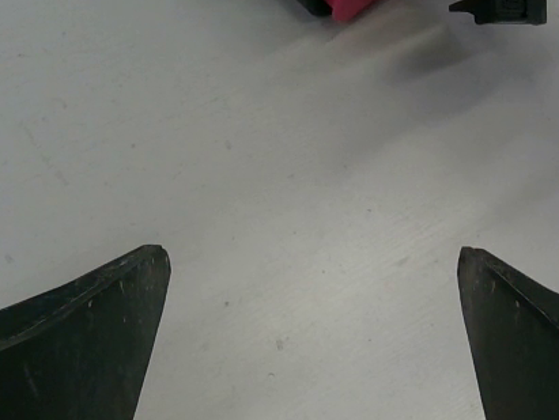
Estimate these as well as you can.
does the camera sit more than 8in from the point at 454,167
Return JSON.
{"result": true}
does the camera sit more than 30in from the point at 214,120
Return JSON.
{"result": false}
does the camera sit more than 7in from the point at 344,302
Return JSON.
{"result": true}
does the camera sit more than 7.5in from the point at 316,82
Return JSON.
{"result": true}
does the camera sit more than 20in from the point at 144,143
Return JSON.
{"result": false}
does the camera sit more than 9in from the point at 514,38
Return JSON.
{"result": true}
